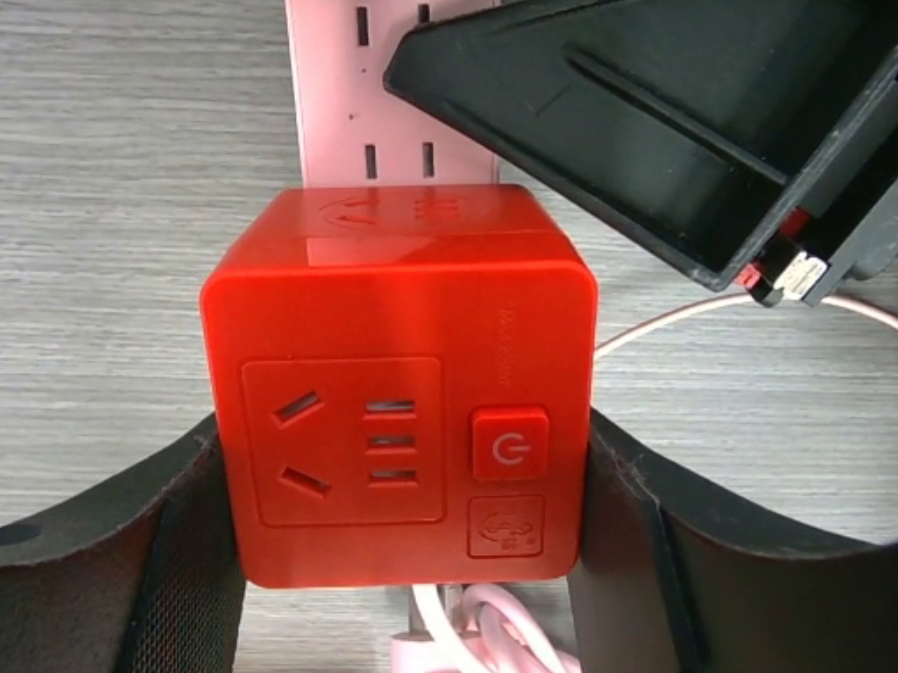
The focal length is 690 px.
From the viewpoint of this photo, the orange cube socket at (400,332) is 10.2cm away.
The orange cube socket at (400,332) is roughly 5.8cm across.
